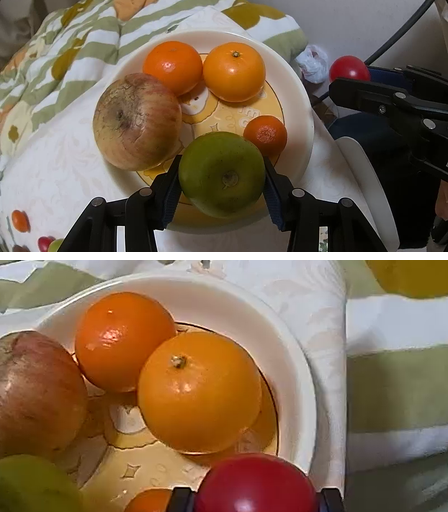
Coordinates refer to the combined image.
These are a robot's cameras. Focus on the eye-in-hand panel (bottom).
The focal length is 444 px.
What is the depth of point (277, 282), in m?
0.273
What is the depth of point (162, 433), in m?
0.199
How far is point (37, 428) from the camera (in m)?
0.192
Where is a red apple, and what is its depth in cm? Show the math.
Pixel: (255, 509)
Opposite edges: (194, 511), (318, 511)
Size in the image = 318 - 194 = 124 px
Actual size ≈ 3.2 cm
Depth = focal length · actual size / size in the image = 444 · 3.2 / 124 = 11.5 cm
